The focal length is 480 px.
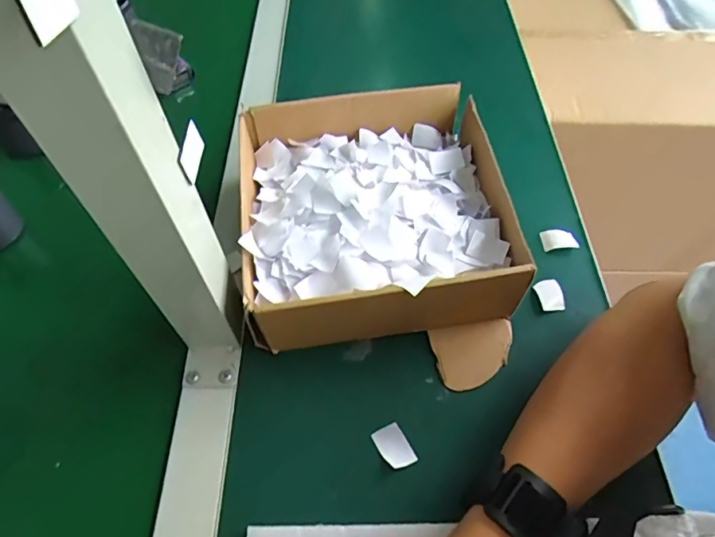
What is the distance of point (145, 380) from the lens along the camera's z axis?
1.290ft

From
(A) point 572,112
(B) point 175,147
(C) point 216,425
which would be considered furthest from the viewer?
(A) point 572,112

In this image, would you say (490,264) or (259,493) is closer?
(259,493)

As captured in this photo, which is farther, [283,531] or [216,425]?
[216,425]

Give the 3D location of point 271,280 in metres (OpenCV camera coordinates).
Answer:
(-0.061, 0.009, 0.345)

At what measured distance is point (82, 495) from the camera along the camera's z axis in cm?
34.3

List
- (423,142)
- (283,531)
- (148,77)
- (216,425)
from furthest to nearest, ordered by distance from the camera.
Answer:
(423,142), (216,425), (283,531), (148,77)

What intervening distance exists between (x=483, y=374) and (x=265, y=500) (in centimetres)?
17.9

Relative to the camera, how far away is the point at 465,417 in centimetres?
34.5

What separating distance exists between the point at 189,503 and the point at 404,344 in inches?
7.32

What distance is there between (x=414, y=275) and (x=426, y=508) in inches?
6.10

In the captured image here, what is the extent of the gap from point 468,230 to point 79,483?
0.34 m

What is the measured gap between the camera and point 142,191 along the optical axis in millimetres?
226

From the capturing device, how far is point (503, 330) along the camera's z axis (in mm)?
381

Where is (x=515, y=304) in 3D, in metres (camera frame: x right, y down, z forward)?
(0.122, 0.028, 0.372)

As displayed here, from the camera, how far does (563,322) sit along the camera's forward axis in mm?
389

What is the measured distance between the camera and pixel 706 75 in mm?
667

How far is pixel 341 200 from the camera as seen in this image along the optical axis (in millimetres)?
365

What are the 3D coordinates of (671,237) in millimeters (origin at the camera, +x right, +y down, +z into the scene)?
(528, -53, 809)

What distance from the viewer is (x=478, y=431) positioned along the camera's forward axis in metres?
0.34

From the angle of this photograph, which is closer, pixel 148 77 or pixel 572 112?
pixel 148 77

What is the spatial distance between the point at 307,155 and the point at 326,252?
0.12 meters

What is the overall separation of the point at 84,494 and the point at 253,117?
1.052 ft
